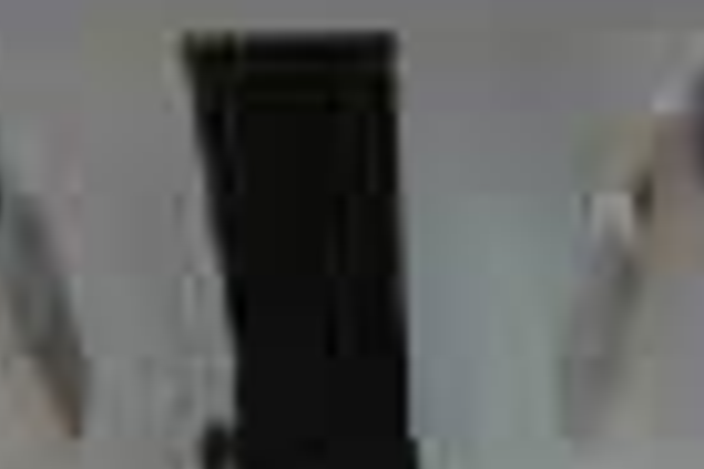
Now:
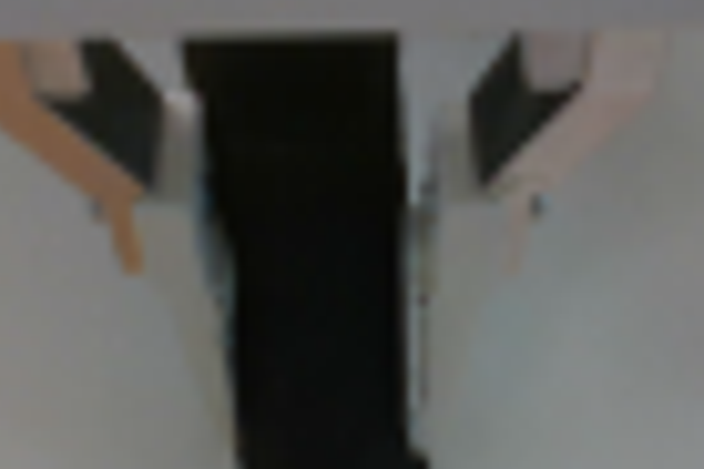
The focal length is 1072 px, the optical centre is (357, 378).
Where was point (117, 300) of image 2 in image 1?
out of view
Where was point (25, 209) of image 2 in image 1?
out of view
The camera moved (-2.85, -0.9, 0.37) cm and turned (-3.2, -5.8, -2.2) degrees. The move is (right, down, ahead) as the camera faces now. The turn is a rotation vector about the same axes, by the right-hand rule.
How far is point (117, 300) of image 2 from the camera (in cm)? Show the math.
In image 1: out of view, so can't triangulate
Depth ≈ 23.6 cm
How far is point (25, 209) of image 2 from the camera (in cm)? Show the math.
In image 1: out of view, so can't triangulate
Depth ≈ 22.5 cm
